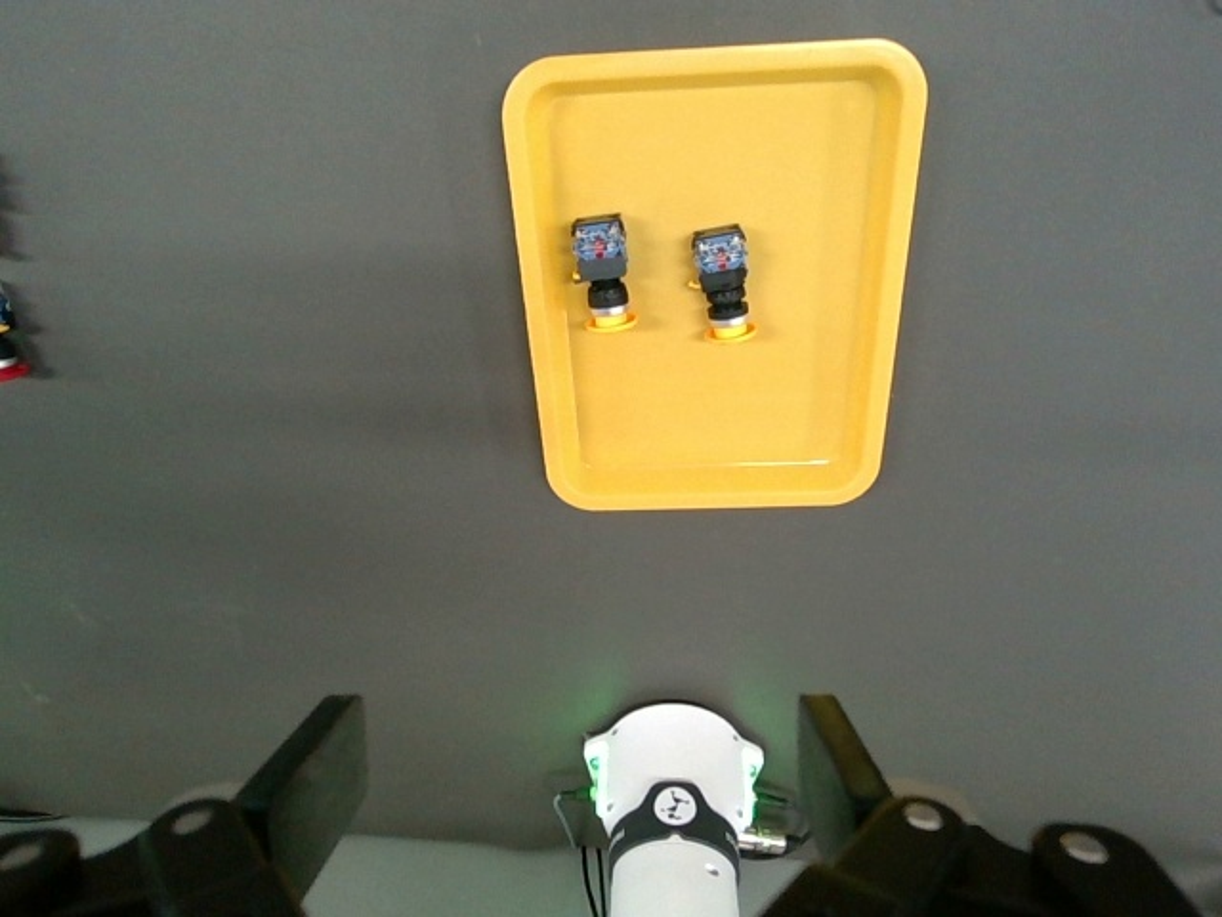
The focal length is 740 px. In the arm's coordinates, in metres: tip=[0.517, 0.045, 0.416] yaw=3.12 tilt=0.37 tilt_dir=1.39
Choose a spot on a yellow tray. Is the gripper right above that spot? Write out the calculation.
Yellow tray: pixel (787, 142)
Going straight down, the gripper lands at: (628, 276)
Offset right in the picture ≈ 0.106 m
Offset up in the picture ≈ 0.090 m
Picture right, in the arm's axes = (cos(yaw), sin(yaw)) = (cos(3.12), sin(3.12)) = (-1.000, 0.022)
Picture up, in the arm's axes = (-sin(yaw), cos(yaw)) = (-0.022, -1.000)
Move = offset right * picture right + offset up * picture up = 0.106 * (-1.000, 0.022) + 0.090 * (-0.022, -1.000) = (-0.108, -0.088) m
Target = tip + move = (0.517, 0.045) + (-0.108, -0.088) = (0.409, -0.043) m
Distance to move = sqrt((-0.108)^2 + (-0.088)^2) = 0.139 m
Lined up (within 0.02 m)? 0.139 >= 0.02, so no
